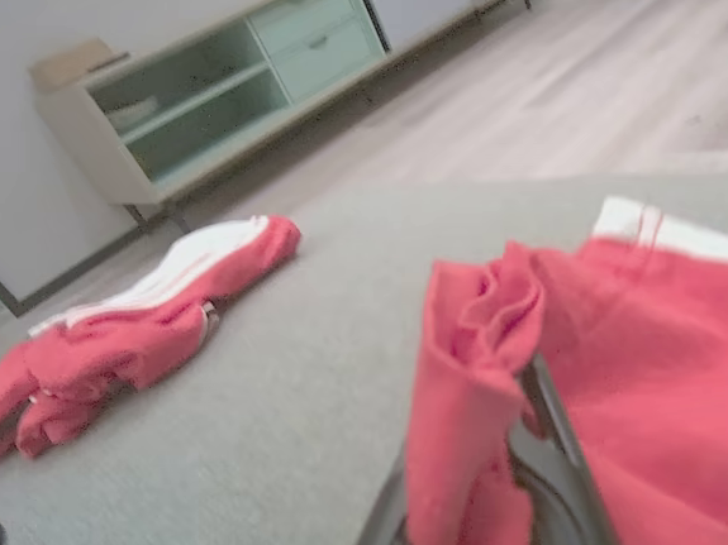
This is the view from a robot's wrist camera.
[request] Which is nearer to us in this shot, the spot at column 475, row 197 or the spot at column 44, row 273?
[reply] Of the spot at column 475, row 197 and the spot at column 44, row 273, the lower depth value goes to the spot at column 475, row 197.
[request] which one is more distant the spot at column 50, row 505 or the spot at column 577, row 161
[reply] Out of the spot at column 50, row 505 and the spot at column 577, row 161, the one further from the camera is the spot at column 577, row 161.
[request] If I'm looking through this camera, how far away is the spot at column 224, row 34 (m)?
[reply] Seen from the camera, the spot at column 224, row 34 lies at a depth of 2.14 m.
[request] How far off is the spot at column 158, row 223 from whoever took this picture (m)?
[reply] Relative to the camera, the spot at column 158, row 223 sits at a depth of 2.30 m.
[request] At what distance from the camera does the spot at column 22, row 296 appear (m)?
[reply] Along the camera's viewing axis, the spot at column 22, row 296 is 2.12 m out.
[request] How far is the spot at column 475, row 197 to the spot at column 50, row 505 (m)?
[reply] distance from the spot at column 475, row 197 to the spot at column 50, row 505 is roughly 0.30 m
